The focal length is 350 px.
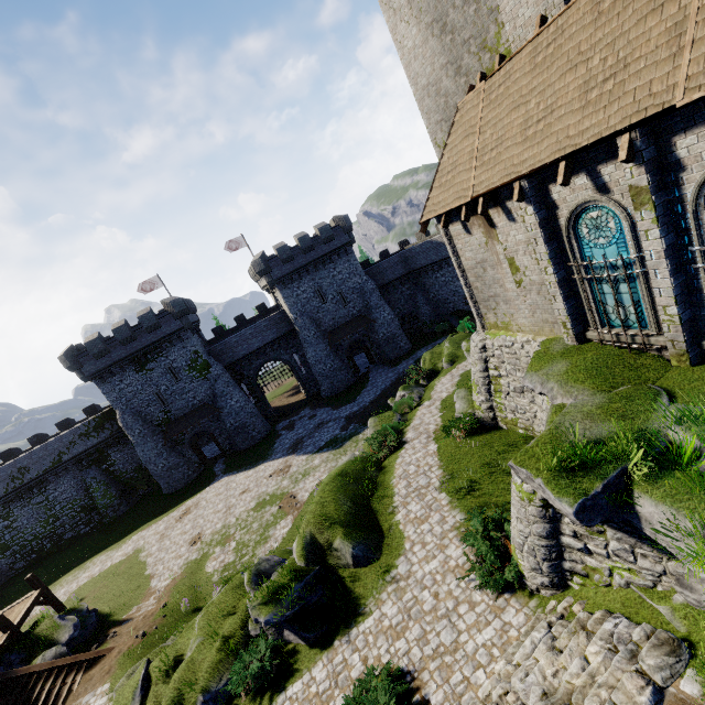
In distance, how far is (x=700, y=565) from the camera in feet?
18.9

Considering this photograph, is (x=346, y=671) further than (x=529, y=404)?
No

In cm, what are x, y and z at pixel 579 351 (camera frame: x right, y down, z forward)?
(720, -2, 1116)

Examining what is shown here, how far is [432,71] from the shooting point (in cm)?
1518

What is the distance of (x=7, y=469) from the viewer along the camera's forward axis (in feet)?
114

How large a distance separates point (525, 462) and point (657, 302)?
5131 mm

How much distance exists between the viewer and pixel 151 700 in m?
13.0

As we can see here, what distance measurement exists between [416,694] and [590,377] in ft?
31.4

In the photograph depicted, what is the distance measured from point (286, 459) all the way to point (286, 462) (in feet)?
1.47

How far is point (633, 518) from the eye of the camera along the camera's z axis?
22.6 ft

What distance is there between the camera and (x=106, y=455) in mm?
37719

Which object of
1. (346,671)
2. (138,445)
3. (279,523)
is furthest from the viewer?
(138,445)

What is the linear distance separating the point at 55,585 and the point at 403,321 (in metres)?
42.6

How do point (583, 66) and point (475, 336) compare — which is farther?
point (475, 336)

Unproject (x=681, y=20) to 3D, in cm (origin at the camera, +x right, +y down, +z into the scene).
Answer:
(606, -612, 650)

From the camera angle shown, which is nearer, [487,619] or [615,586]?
[615,586]

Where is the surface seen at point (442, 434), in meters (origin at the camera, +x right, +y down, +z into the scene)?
(4.81, 4.40, 18.89)

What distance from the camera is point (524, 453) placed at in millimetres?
8492

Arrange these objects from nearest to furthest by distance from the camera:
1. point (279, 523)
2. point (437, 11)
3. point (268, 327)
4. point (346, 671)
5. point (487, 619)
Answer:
point (487, 619), point (346, 671), point (437, 11), point (279, 523), point (268, 327)

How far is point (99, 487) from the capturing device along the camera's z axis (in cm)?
3678

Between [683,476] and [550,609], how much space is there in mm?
5163

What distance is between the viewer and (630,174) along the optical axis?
7.76 m

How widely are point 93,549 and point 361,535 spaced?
32327 millimetres
